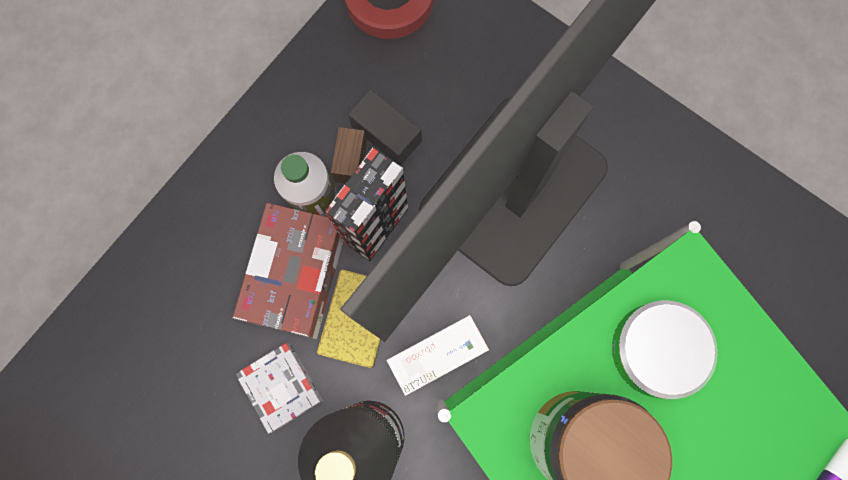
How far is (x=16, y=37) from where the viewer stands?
6.469 ft

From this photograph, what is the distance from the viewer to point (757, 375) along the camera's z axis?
24.44 inches

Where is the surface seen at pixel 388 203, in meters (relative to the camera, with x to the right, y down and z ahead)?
(-0.040, -0.041, 0.766)

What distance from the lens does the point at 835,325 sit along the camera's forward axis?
867mm

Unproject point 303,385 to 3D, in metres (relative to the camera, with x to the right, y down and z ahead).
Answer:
(-0.146, 0.177, 0.829)

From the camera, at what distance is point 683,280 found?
25.12 inches

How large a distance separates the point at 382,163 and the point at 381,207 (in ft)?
0.171

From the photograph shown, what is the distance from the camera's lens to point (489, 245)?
88.0 cm

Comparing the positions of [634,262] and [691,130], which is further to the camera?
[691,130]

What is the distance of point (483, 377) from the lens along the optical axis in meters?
0.850

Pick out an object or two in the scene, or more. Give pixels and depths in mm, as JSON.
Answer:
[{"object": "monitor", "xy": [491, 168], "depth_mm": 516}, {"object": "block", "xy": [348, 153], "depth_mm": 871}]

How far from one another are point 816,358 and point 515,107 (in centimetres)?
65.4

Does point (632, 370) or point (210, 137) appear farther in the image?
point (210, 137)

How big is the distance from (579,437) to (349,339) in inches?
16.18

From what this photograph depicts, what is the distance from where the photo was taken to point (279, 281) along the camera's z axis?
82.0 cm

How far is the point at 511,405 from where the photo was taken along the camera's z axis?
0.618 meters

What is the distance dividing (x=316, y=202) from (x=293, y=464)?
0.323 metres

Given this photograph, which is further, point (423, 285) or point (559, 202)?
point (559, 202)
